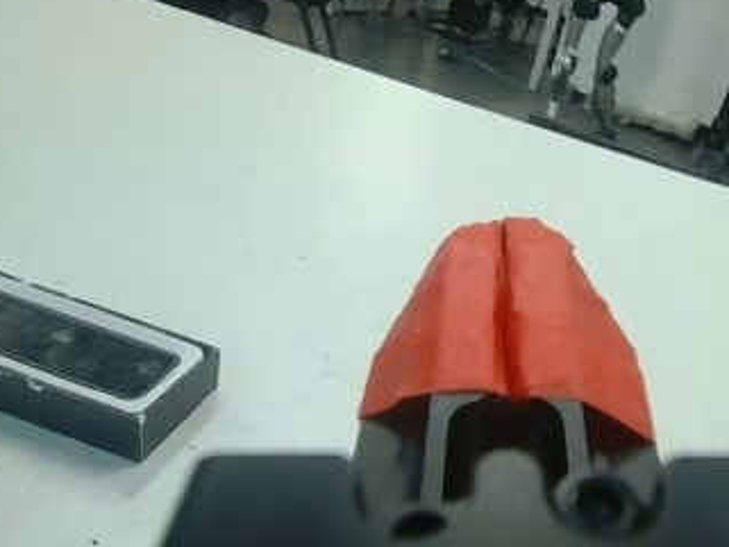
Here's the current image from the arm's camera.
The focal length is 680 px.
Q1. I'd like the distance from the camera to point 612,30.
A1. 119.9 inches.

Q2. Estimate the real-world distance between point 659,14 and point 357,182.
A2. 124.3 inches.

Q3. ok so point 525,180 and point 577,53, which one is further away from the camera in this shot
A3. Point 577,53.

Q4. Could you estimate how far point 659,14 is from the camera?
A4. 121.5 inches.

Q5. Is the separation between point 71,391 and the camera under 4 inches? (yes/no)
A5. No.

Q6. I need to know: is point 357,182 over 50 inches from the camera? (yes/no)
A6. No.

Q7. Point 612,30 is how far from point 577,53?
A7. 9.9 inches.

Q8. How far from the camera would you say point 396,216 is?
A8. 18.6 inches.

